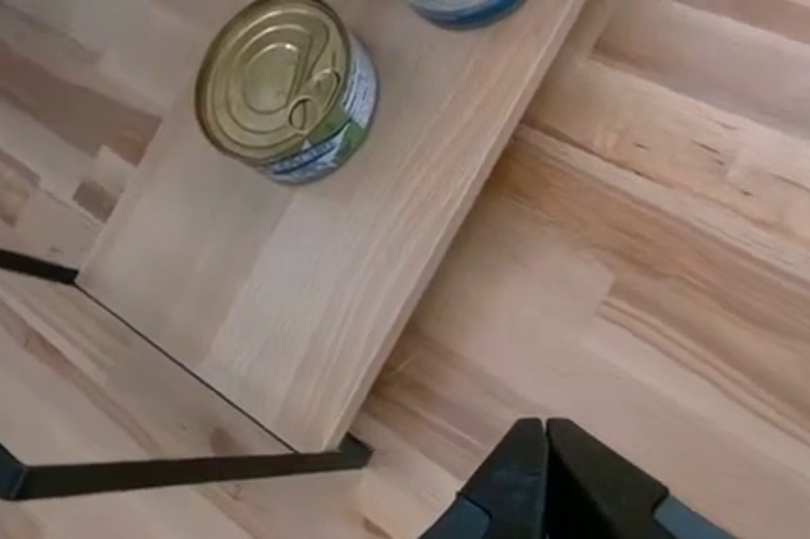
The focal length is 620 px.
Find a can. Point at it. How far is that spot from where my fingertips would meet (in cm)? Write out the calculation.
Where the fingertips would meet: at (554, 445), depth ~ 10.9 cm
Can: at (286, 77), depth ~ 28.4 cm
Forward = object depth - fingertip depth = 28.4 - 10.9 = 17.5 cm
Right of the fingertips ~ -10.7 cm
Down from the fingertips ~ -14.0 cm
Distance = sqrt(forward**2 + right**2 + down**2) = sqrt(17.5**2 + (-10.7)**2 + (-14.0)**2) = 24.8 cm
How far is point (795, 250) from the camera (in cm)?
27.6
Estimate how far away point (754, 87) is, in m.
0.29
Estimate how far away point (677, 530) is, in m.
0.07
